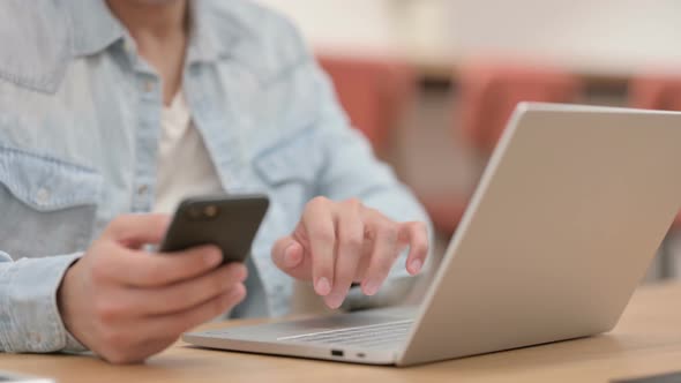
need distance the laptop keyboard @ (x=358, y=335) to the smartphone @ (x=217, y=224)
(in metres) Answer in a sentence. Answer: The straight-line distance between the laptop keyboard @ (x=358, y=335) and the smartphone @ (x=217, y=224) is 0.256 metres.
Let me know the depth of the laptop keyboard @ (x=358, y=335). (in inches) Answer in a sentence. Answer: In this image, the depth of the laptop keyboard @ (x=358, y=335) is roughly 51.4 inches.
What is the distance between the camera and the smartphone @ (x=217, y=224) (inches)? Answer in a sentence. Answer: Seen from the camera, the smartphone @ (x=217, y=224) lies at a depth of 43.0 inches.
